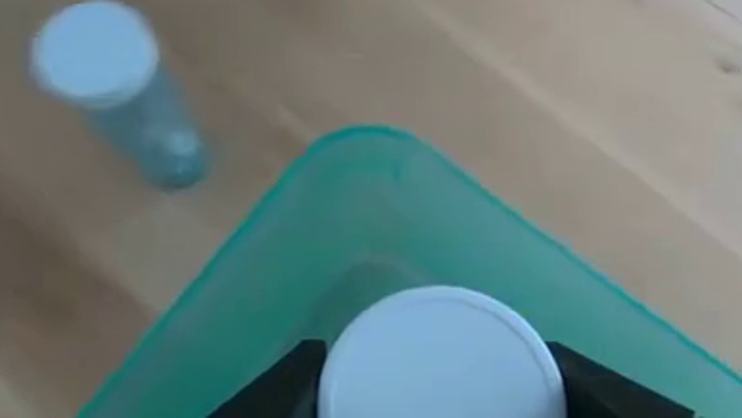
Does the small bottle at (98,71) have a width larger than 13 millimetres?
yep
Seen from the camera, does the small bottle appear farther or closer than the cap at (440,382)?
farther
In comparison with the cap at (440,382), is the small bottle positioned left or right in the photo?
left
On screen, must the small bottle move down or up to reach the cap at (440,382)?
down
